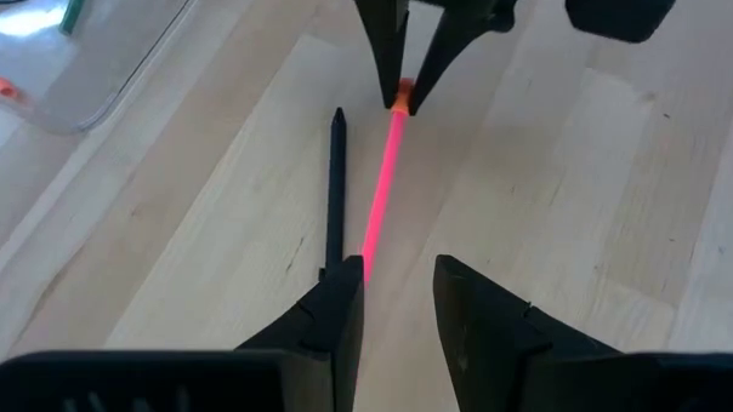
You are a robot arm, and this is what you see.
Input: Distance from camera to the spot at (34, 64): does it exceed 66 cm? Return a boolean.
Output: false
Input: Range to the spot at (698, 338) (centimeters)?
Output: 21.3 cm
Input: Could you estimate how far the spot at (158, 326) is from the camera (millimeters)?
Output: 222 mm
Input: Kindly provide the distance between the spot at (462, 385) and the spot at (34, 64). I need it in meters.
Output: 0.356 m
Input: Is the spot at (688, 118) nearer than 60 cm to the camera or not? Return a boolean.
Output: true
